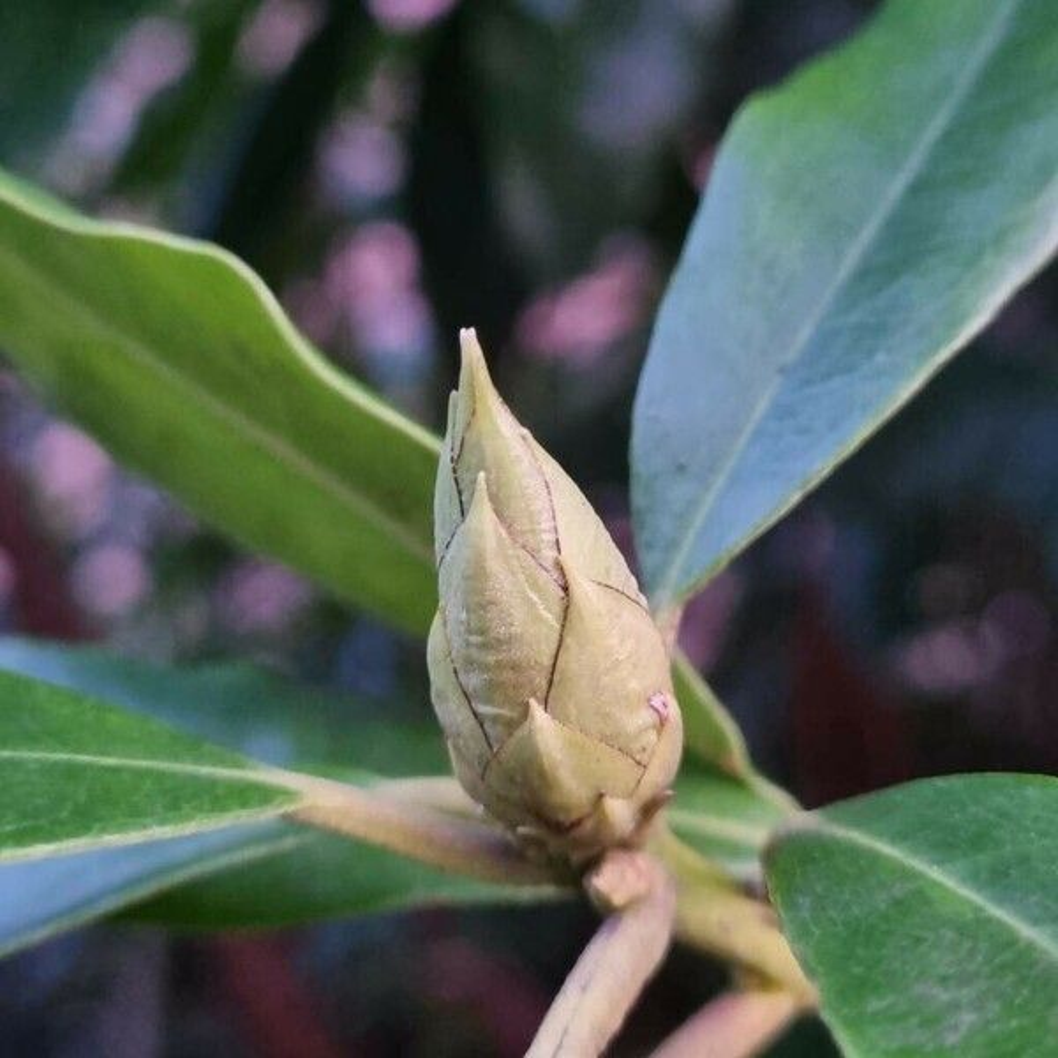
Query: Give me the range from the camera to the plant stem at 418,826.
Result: 6 inches
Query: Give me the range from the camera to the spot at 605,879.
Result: 6 inches
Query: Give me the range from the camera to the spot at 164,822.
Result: 5 inches
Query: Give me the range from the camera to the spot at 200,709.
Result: 9 inches
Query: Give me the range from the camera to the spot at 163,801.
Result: 6 inches
